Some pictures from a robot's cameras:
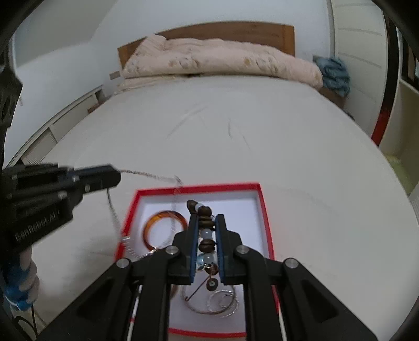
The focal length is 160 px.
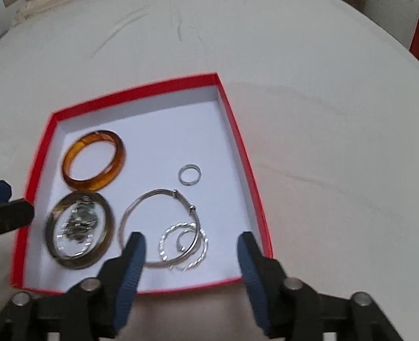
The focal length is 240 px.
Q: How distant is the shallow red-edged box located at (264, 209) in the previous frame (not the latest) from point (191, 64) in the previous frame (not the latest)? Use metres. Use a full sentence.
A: The segment joining point (191, 64) in the previous frame (not the latest) and the shallow red-edged box located at (264, 209) in the previous frame (not the latest) has a length of 1.173 m.
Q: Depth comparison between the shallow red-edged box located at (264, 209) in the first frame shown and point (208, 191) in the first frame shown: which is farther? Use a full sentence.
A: Between the shallow red-edged box located at (264, 209) in the first frame shown and point (208, 191) in the first frame shown, the one lying at greater depth is point (208, 191) in the first frame shown.
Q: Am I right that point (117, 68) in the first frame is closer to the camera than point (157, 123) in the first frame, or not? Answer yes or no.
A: no
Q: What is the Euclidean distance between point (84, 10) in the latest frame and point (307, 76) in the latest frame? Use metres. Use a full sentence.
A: Measured in 3D, the distance from point (84, 10) in the latest frame to point (307, 76) in the latest frame is 0.854 m.
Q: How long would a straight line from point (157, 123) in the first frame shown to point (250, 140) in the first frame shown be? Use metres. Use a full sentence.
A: Measured point to point, point (157, 123) in the first frame shown and point (250, 140) in the first frame shown are 0.338 m apart.
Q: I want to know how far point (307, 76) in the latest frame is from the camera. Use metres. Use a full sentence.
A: The z-distance from the camera to point (307, 76) in the latest frame is 0.315 m.
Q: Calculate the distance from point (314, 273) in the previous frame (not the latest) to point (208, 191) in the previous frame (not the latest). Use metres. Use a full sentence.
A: The actual distance between point (314, 273) in the previous frame (not the latest) and point (208, 191) in the previous frame (not the latest) is close to 0.211 m.
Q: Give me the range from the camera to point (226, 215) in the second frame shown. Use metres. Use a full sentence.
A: Seen from the camera, point (226, 215) in the second frame shown lies at a depth of 0.196 m.
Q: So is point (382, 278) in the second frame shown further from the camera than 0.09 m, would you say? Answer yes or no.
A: yes
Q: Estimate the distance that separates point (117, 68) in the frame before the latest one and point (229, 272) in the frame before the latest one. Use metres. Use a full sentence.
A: The segment joining point (117, 68) in the frame before the latest one and point (229, 272) in the frame before the latest one has a length of 2.215 m.
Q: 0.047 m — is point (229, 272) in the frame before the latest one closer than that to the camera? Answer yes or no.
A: no
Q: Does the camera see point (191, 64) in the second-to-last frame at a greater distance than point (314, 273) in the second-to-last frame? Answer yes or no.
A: yes
